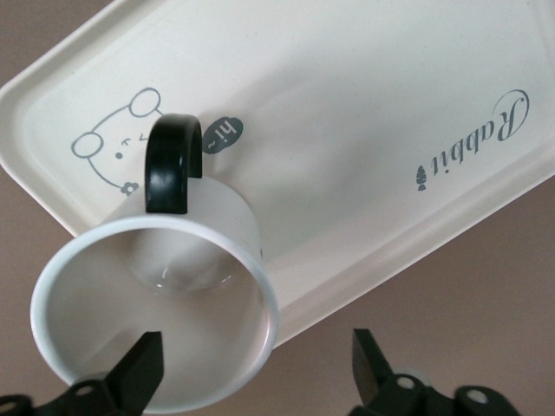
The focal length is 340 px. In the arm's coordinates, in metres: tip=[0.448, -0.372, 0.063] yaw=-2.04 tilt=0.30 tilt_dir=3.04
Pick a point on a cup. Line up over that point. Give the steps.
Cup: pixel (182, 275)
Where the gripper would land: (259, 338)
Error right in the picture ≈ -0.046 m
Error up in the picture ≈ 0.002 m
Picture right, in the arm's axes = (cos(yaw), sin(yaw)) = (cos(-2.04), sin(-2.04)) = (-0.452, -0.892)
Picture up, in the arm's axes = (-sin(yaw), cos(yaw)) = (0.892, -0.452)
Move = error right × picture right + error up × picture up = -0.046 × (-0.452, -0.892) + 0.002 × (0.892, -0.452) = (0.023, 0.040) m
Target = tip + move = (0.448, -0.372) + (0.023, 0.040) = (0.471, -0.332) m
Length of the move = √(0.023² + 0.040²) = 0.046 m
Lined up already (within 0.02 m)? 0.046 ≥ 0.02, so no
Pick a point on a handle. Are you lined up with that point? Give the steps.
Handle: pixel (174, 146)
Where the gripper would land: (259, 338)
Error right in the picture ≈ -0.029 m
Error up in the picture ≈ 0.095 m
Picture right, in the arm's axes = (cos(yaw), sin(yaw)) = (cos(-2.04), sin(-2.04)) = (-0.452, -0.892)
Picture up, in the arm's axes = (-sin(yaw), cos(yaw)) = (0.892, -0.452)
Move = error right × picture right + error up × picture up = -0.029 × (-0.452, -0.892) + 0.095 × (0.892, -0.452) = (0.098, -0.017) m
Target = tip + move = (0.448, -0.372) + (0.098, -0.017) = (0.546, -0.389) m
Length of the move = √(0.098² + (-0.017)²) = 0.099 m
Lined up (within 0.02 m)? 0.099 ≥ 0.02, so no
